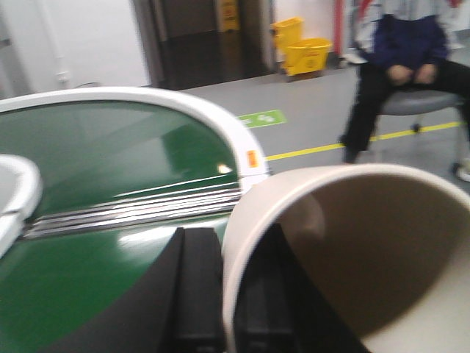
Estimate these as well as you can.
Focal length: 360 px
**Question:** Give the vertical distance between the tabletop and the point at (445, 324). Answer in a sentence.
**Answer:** Measured up from the tabletop, the point at (445, 324) is at 0.372 m.

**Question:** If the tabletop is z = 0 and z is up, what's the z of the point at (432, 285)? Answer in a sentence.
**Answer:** Measured up from the tabletop, the point at (432, 285) is at 0.374 m.

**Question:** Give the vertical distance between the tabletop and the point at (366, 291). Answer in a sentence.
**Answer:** Relative to the tabletop, the height of the point at (366, 291) is 0.356 m.

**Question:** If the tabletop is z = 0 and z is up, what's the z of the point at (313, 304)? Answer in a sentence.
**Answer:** Relative to the tabletop, the height of the point at (313, 304) is 0.419 m.

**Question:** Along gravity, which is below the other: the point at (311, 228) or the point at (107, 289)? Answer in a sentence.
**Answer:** Of the point at (311, 228) and the point at (107, 289), the point at (107, 289) is lower.

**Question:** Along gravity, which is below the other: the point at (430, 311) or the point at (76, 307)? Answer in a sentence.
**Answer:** Of the point at (430, 311) and the point at (76, 307), the point at (76, 307) is lower.

